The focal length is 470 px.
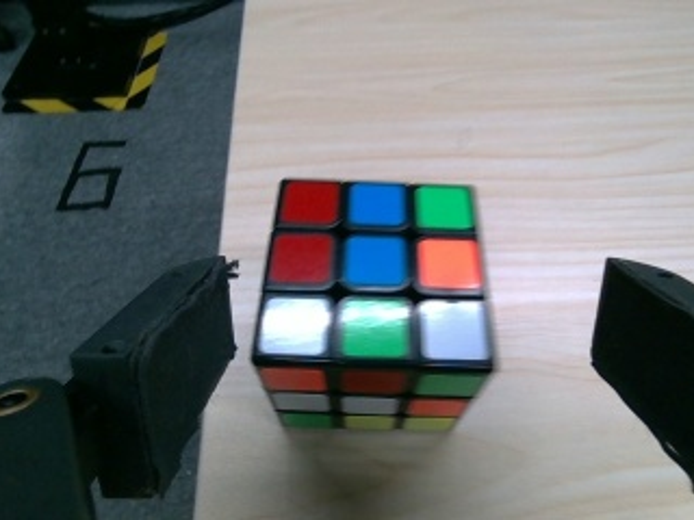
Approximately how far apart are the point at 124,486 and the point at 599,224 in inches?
7.71

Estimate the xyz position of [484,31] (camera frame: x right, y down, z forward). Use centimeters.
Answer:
(8.3, -13.7, 27.7)

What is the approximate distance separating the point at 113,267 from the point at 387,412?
93.1 cm

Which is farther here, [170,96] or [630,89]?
[170,96]

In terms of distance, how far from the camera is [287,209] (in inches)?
5.17

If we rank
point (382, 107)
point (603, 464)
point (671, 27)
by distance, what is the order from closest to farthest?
point (603, 464) < point (382, 107) < point (671, 27)

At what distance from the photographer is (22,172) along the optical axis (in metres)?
1.095

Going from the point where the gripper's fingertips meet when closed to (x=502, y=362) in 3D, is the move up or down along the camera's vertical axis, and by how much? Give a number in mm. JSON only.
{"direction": "down", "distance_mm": 29}

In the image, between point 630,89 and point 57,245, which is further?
point 57,245

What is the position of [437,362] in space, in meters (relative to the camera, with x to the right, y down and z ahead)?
(0.020, 0.023, 0.105)

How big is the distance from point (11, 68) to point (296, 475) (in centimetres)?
156.4

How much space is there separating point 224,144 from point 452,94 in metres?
0.959

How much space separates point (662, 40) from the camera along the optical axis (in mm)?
271

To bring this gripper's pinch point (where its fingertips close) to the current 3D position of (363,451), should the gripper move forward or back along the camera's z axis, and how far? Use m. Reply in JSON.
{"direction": "forward", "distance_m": 0.036}

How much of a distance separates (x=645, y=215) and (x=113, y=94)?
1.330 meters

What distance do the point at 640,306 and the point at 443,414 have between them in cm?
6.7

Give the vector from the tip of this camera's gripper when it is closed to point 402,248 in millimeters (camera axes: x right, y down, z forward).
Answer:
(-1, -11, 10)

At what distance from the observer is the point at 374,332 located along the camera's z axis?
110 mm

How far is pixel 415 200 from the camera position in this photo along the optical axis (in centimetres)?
13.1

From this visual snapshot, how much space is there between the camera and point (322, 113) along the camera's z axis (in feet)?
0.784

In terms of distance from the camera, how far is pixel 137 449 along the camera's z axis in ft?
0.224

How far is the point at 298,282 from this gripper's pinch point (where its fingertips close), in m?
0.029

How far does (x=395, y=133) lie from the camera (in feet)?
0.754

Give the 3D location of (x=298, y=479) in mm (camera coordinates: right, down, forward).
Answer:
(-15, 68, 145)

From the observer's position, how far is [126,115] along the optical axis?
1191mm

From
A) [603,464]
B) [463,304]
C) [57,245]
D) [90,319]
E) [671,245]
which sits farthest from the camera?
[57,245]
